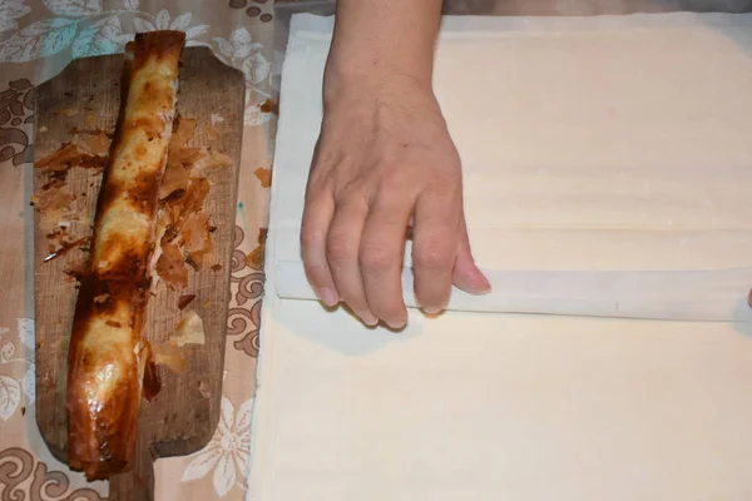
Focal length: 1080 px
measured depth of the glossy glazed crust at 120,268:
74.1 centimetres
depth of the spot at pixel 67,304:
76.5 centimetres
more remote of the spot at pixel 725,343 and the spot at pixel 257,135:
The spot at pixel 257,135
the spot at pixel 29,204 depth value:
82.2 centimetres
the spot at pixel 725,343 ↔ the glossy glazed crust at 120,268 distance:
41.4 centimetres
